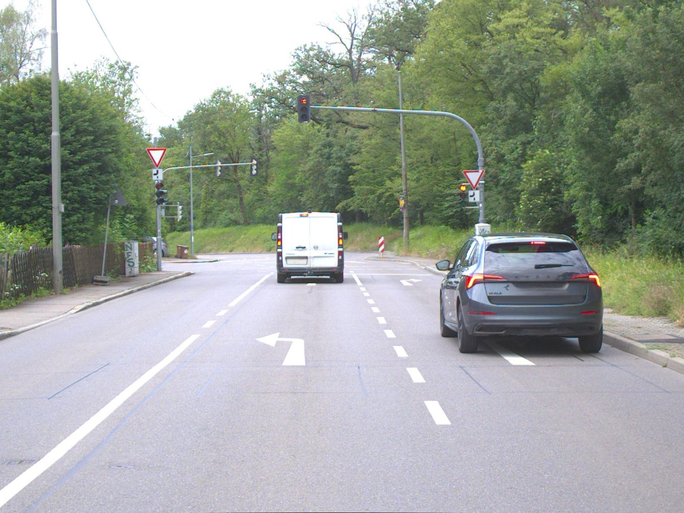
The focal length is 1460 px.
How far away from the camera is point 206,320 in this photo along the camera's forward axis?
24536 mm

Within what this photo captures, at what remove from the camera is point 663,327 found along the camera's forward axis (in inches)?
835

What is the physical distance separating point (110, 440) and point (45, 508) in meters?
2.71

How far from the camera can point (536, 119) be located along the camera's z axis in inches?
2425

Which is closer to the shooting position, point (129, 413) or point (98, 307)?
point (129, 413)

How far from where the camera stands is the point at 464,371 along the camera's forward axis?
15896 millimetres

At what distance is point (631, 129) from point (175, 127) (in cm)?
1804

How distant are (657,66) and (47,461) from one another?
35.6m

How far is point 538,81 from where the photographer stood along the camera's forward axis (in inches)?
2409

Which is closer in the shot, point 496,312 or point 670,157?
point 496,312

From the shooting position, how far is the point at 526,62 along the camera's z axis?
60823 mm

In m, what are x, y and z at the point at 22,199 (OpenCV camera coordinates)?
(-8.34, -1.50, 38.15)

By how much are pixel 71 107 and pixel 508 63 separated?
1255 inches

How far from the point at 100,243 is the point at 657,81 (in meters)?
17.0

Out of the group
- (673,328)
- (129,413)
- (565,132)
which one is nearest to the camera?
(129,413)

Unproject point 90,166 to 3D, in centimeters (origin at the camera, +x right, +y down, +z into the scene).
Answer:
(-660, -233, 3838)

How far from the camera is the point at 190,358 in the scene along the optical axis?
17.5 metres

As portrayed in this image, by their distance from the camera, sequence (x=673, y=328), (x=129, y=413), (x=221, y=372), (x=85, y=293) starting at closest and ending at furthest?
(x=129, y=413), (x=221, y=372), (x=673, y=328), (x=85, y=293)

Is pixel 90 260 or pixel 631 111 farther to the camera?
pixel 631 111

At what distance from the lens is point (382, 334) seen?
844 inches

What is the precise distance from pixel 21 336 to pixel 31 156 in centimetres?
1633

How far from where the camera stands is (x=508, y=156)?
61.6 m

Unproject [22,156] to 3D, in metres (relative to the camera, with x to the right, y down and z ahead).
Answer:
(-8.38, -2.61, 38.24)
